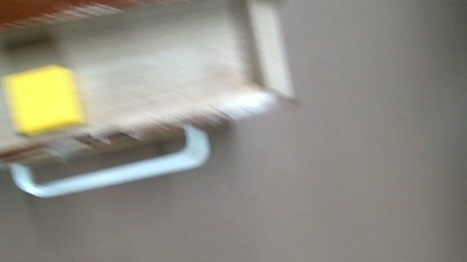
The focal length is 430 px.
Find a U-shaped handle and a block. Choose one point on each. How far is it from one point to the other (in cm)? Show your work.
U-shaped handle: pixel (117, 174), depth ≈ 39.6 cm
Block: pixel (45, 99), depth ≈ 36.8 cm
Offset in the image plane ≈ 8.7 cm
Depth offset = 39.6 - 36.8 = 2.8 cm
Distance = √(offset in the image plane² + depth offset²) = √(8.7² + 2.8²) = 9.1 cm
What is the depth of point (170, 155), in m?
0.541
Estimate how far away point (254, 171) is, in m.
0.551
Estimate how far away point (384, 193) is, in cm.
56.5
